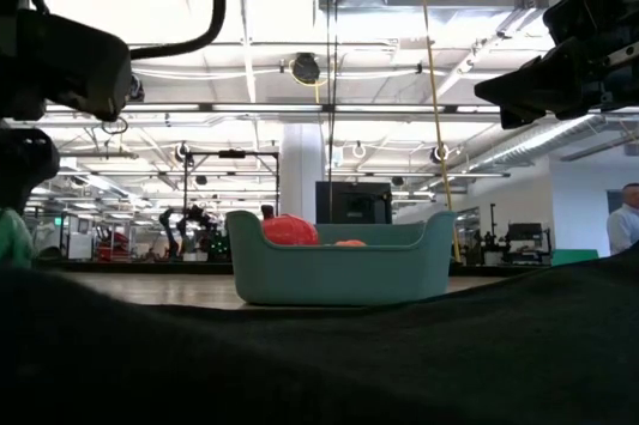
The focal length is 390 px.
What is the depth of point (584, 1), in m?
0.348
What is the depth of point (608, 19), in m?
0.346
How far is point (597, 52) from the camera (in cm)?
33.7
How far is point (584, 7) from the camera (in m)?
0.353
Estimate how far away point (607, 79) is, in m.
0.345
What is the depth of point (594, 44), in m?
0.351
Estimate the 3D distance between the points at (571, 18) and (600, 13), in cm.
2.6
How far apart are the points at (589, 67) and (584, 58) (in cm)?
0.9
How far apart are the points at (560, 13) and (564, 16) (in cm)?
0.5
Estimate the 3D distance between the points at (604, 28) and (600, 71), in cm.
4.7
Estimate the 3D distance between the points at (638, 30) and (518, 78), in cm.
8.2
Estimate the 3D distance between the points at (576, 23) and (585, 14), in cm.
1.2
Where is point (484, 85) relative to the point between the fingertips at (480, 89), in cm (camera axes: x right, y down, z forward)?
0.2, -0.2, -0.5
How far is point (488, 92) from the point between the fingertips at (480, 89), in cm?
0.9
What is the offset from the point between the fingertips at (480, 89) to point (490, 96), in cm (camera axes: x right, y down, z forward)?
1.0, 0.7, -0.1
